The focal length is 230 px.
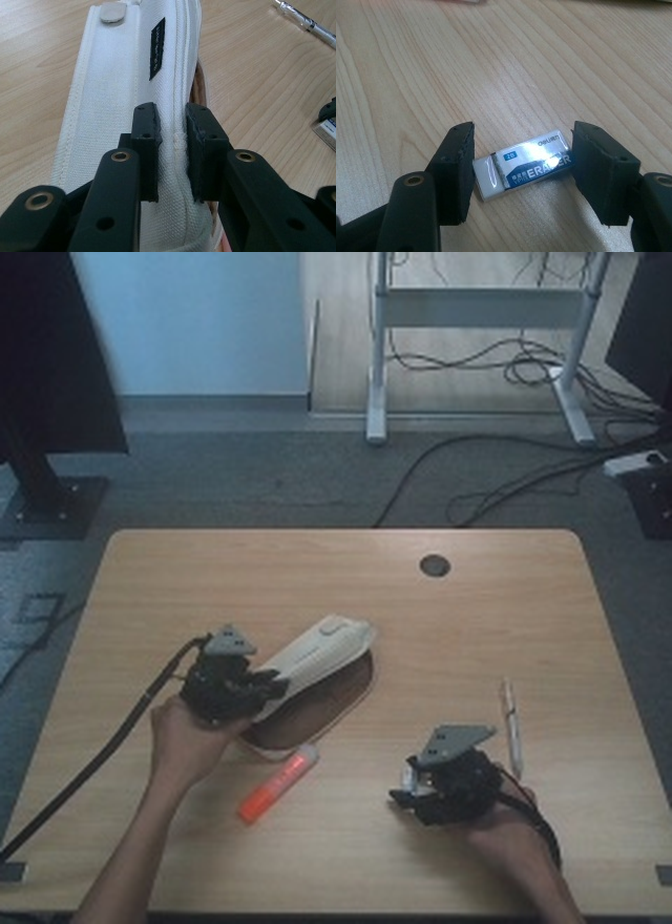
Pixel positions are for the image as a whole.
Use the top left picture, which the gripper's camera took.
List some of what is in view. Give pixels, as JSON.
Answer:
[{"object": "white fabric pencil case", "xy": [137, 74]}]

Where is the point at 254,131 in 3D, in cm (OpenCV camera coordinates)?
(8.1, 0.5, 21.9)

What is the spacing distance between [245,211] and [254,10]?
325 millimetres

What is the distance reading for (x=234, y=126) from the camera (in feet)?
0.71

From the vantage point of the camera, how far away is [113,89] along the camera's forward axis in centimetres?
19.5

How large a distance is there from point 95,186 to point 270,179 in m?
0.05

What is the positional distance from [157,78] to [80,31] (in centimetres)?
15.0

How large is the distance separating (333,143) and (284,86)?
7.3 centimetres

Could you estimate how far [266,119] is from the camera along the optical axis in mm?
228

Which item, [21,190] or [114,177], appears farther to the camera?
[21,190]

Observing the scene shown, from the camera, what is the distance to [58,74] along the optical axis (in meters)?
0.21

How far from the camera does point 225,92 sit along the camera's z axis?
0.23 m

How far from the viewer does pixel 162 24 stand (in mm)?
161

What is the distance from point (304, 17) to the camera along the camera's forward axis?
31.2 cm

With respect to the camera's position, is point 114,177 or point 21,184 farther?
point 21,184

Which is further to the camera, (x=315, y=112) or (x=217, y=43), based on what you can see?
(x=217, y=43)

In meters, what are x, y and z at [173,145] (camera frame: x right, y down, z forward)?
(0.002, 0.009, 0.103)

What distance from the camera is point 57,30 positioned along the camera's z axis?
0.761 ft
